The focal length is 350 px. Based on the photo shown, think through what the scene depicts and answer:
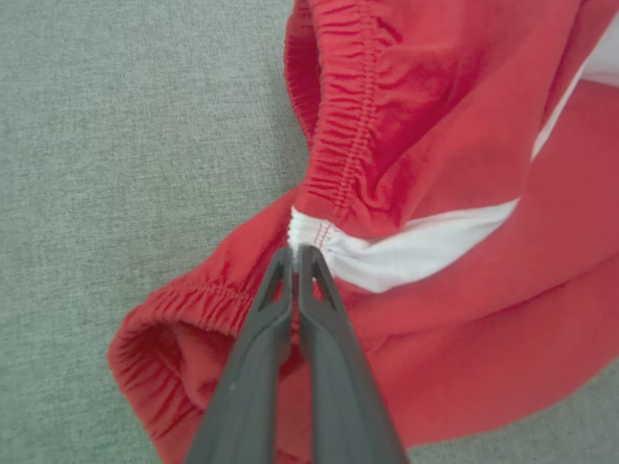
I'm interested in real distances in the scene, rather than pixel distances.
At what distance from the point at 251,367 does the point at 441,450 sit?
3.72 inches

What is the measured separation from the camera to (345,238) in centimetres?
11.4

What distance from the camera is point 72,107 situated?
140 mm

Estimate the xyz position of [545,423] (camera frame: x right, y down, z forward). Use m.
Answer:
(0.091, 0.074, 0.131)

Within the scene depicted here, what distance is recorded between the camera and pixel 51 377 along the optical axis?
10.4 centimetres

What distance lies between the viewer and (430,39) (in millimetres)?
120

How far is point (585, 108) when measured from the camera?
15.7cm

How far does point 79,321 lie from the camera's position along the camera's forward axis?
111mm

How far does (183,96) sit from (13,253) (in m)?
0.091

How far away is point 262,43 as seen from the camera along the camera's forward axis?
17.1cm

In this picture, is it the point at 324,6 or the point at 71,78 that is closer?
the point at 324,6

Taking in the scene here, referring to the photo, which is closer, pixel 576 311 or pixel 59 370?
pixel 59 370

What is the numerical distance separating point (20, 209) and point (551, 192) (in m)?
0.208

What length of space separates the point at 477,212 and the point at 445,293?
3.0 centimetres

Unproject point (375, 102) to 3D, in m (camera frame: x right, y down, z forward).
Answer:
(0.021, -0.041, 0.113)

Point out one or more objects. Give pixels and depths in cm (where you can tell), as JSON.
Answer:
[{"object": "garment", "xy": [477, 212], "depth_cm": 12.1}, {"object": "band", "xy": [296, 258]}]

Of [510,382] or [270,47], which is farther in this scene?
[270,47]

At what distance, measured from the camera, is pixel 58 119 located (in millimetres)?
137
